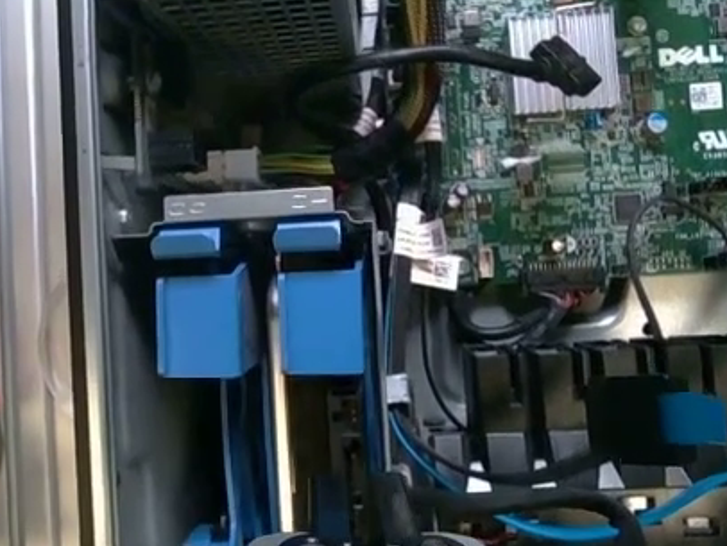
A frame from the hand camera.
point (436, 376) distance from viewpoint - 33 cm
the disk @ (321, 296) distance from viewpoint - 18 cm
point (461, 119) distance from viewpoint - 32 cm
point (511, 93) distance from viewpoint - 32 cm
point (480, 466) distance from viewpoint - 24 cm
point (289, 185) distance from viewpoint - 25 cm
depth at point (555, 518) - 22 cm
